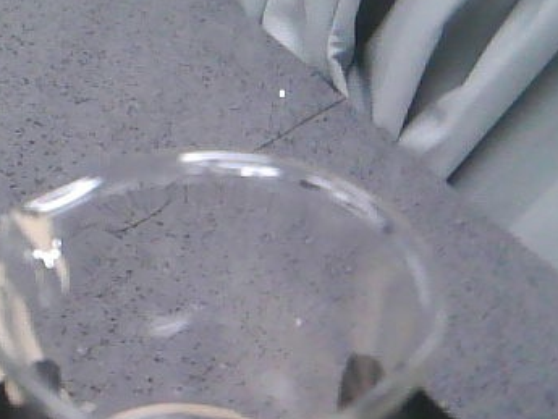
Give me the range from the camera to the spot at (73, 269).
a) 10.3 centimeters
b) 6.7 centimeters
a
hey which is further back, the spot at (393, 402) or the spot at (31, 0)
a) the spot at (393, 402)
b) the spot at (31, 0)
b
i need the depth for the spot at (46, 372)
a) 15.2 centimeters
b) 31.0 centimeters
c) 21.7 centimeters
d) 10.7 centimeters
d
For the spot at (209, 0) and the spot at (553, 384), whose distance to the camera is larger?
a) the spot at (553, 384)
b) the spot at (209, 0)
b
